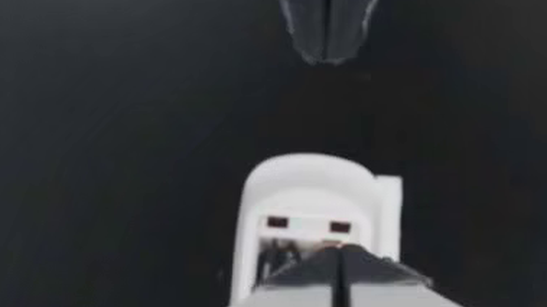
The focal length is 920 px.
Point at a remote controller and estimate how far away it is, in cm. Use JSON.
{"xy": [312, 192], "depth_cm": 30.4}
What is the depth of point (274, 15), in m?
0.349
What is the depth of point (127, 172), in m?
0.324
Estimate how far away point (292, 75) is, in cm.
34.0
